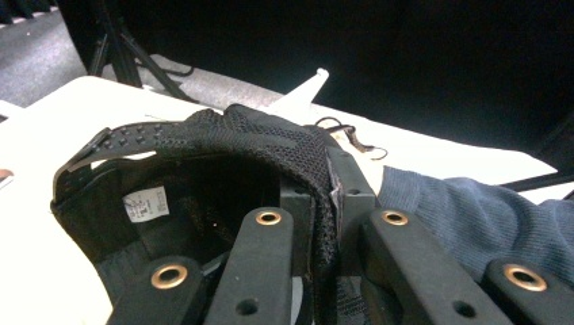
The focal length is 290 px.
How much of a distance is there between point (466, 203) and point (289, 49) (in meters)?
1.099

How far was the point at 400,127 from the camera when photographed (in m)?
1.361

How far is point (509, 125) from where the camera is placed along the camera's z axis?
120.4cm

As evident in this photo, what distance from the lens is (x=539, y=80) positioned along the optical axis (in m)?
1.058

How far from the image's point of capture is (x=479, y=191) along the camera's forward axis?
33.4 centimetres

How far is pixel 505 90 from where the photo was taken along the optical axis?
3.649ft

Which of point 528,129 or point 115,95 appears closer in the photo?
point 115,95

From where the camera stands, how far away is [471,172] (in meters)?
1.213

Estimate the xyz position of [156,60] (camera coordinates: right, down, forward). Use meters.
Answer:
(-0.692, -0.543, 1.548)

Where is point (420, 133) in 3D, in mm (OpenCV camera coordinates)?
(612, -135, 1348)

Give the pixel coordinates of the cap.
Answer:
[203,183]

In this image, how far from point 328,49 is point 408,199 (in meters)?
1.020

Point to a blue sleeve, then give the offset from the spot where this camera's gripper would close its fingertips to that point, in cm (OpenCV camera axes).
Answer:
(474, 217), offset (19.3, 5.1, 20.1)

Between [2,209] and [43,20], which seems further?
[43,20]

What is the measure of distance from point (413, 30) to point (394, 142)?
1.495ft

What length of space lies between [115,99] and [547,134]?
1.521 metres

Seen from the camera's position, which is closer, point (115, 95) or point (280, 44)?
point (115, 95)

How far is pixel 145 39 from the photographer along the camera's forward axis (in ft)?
4.780

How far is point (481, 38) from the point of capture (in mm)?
1018
